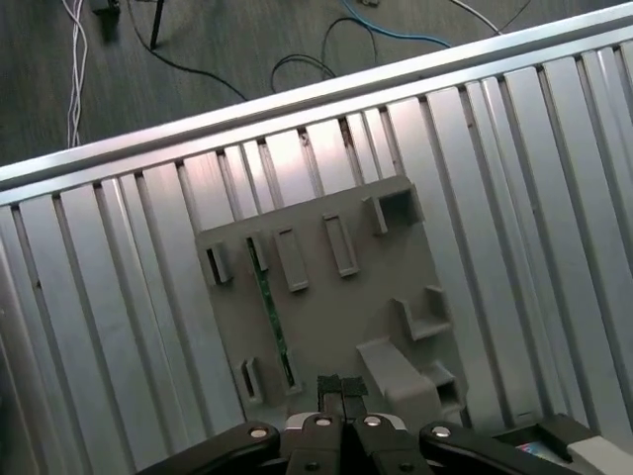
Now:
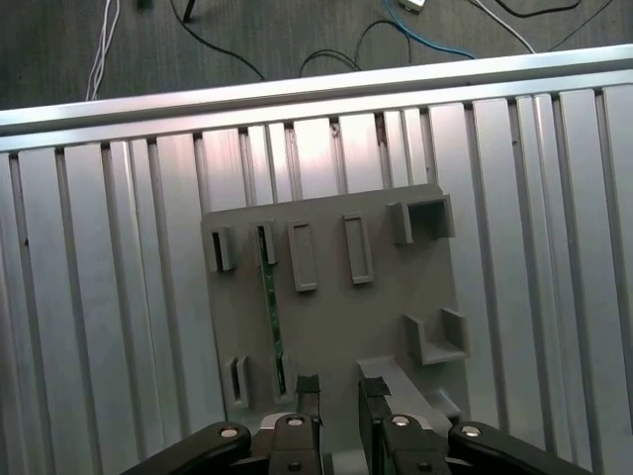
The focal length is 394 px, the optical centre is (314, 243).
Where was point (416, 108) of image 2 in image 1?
[375, 108]
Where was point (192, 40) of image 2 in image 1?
[162, 64]
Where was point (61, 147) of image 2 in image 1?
[57, 193]
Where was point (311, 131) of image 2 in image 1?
[282, 143]
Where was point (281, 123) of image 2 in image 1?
[254, 140]
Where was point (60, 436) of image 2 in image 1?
[97, 456]
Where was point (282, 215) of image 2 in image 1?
[267, 224]
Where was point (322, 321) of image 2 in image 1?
[319, 314]
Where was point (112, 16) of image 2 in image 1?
[81, 53]
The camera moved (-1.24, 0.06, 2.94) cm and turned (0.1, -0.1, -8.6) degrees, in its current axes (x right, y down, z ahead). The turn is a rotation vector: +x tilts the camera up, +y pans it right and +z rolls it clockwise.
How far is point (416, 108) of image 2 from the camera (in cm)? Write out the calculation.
Same point in image 1: (375, 108)
Lens distortion: small
Corrected for the turn = (375, 108) rotated by (-0.1, 0.1, 8.6) degrees = (395, 119)
Disparity in x = 395 - 416 = -21 px
Pixels from centre = 395 - 314 = 81 px
Depth = (focal length · move right - pixels from centre · move ahead) / disparity = (394 · (-1.24) - 81 · 2.94) / (-21) = (-488.56 - 238.14) / (-21) = -726.7 / (-21) = 34.6 cm
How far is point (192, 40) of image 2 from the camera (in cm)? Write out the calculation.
Same point in image 1: (162, 64)
Lens distortion: small
Corrected for the turn = (162, 64) rotated by (-0.1, 0.1, 8.6) degrees = (191, 44)
Disparity in y = 44 - 40 = 4 px, too small to triangulate
Depth ≈ 115.5 cm
